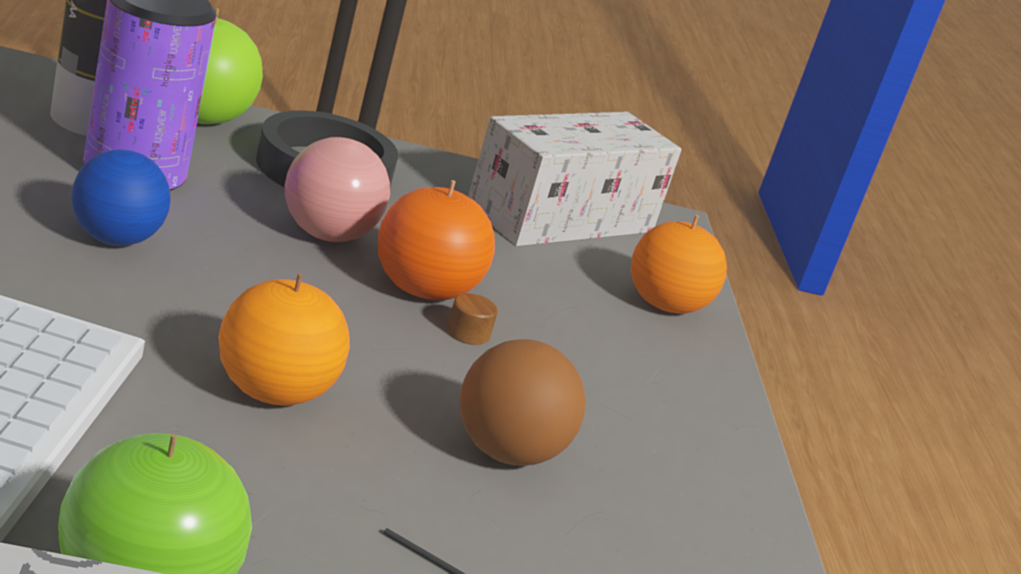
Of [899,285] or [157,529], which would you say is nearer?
[157,529]

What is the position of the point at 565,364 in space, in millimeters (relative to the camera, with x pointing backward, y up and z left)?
(-790, -40, -28)

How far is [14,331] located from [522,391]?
0.258 m

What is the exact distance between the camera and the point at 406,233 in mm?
910

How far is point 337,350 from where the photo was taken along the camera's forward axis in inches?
30.79

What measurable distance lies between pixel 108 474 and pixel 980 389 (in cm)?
211.9

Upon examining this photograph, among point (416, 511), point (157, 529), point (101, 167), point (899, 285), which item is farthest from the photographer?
point (899, 285)

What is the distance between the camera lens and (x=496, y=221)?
1.061 metres

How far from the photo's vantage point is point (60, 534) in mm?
617

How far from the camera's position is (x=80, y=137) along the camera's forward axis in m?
1.016

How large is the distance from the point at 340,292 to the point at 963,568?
4.424 ft

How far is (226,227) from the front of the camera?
959 millimetres

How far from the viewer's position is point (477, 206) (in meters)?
0.934

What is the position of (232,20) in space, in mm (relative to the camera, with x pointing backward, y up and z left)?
(-3089, 542, 565)

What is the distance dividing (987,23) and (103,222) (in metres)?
4.468

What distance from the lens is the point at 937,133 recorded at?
3.698 m

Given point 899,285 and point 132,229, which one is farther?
point 899,285
